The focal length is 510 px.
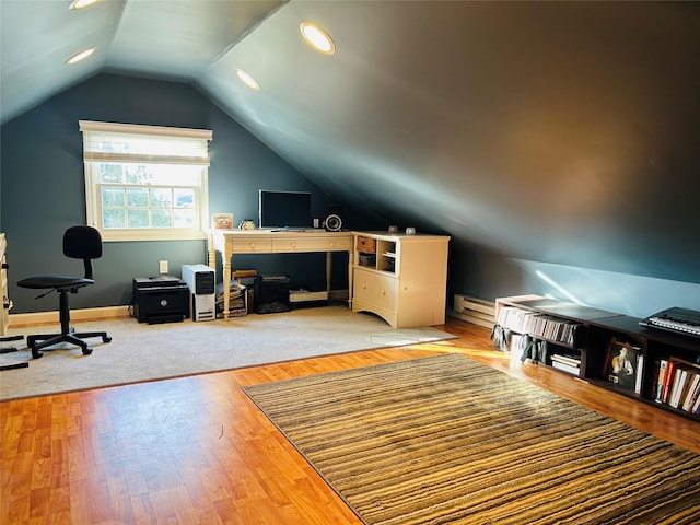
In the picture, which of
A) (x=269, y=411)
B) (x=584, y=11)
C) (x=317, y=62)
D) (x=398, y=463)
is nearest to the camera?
(x=584, y=11)

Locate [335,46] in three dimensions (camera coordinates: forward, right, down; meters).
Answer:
(2.98, -0.09, -1.27)

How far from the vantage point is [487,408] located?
9.43 ft

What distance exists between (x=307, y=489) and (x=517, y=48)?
2037 mm

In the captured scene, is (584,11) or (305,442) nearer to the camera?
(584,11)

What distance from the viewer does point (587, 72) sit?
2078 millimetres

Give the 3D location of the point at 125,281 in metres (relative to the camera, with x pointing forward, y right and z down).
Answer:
(4.90, -2.16, 0.18)

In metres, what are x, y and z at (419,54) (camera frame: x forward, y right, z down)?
(2.60, 0.35, -1.06)

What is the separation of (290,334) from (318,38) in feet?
7.73

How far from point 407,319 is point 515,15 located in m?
3.03

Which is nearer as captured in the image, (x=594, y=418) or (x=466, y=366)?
(x=594, y=418)

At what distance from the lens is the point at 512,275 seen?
14.8 ft

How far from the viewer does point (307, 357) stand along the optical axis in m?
3.71

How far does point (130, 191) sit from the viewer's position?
16.1 feet

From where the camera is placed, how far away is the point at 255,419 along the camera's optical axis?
2.69 meters

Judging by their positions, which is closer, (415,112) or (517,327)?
(415,112)

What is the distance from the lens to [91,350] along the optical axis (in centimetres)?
370

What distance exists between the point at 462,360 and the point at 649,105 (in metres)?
2.20

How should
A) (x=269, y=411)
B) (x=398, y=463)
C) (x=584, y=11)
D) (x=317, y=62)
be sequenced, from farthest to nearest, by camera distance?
(x=317, y=62) > (x=269, y=411) > (x=398, y=463) > (x=584, y=11)

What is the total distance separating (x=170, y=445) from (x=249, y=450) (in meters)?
0.38

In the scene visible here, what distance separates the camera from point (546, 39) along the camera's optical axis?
6.70 ft

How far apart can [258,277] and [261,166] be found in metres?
1.20

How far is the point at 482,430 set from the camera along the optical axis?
8.50ft
